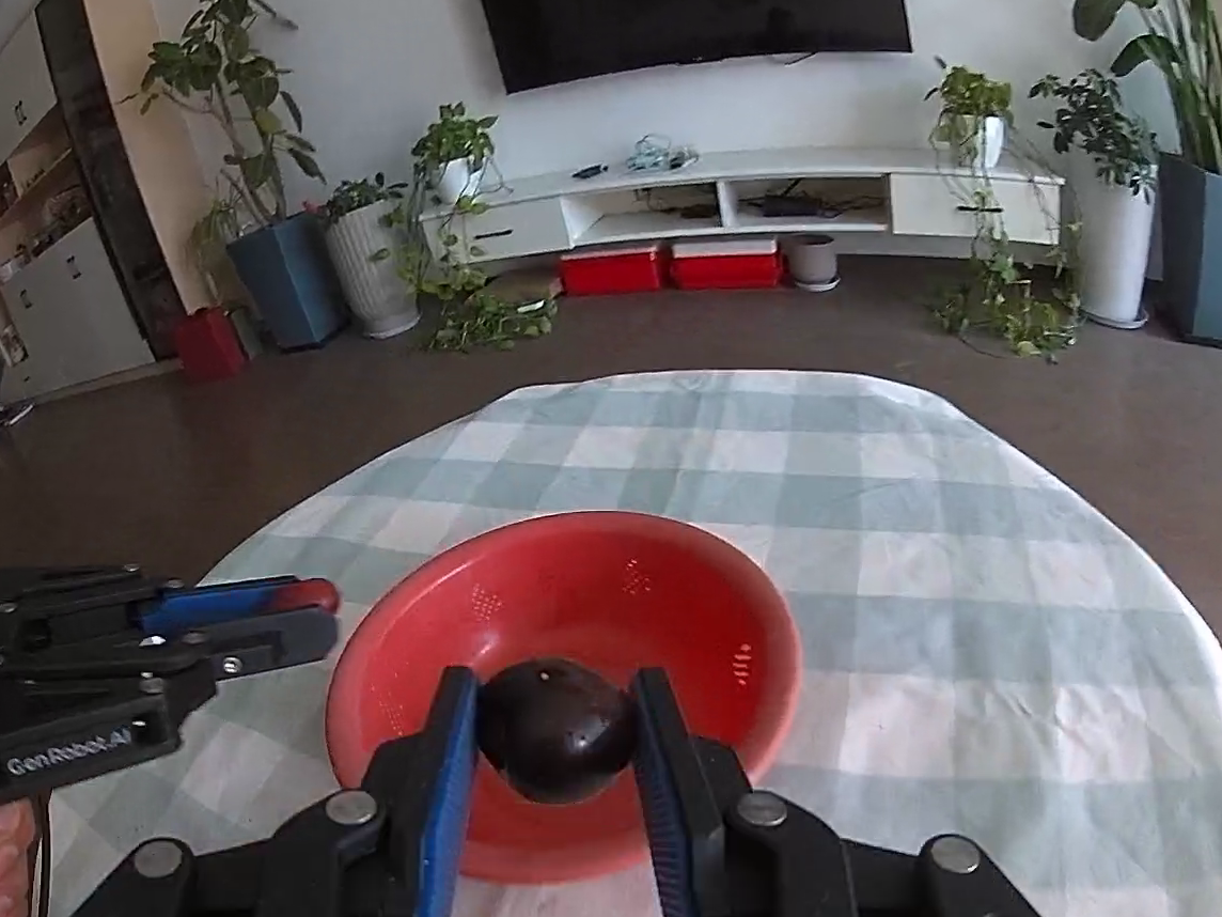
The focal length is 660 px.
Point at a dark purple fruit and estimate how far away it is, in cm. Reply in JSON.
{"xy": [558, 730], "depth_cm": 10.5}
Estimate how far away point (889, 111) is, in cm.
157.2
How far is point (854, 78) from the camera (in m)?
1.547
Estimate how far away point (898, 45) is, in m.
1.373
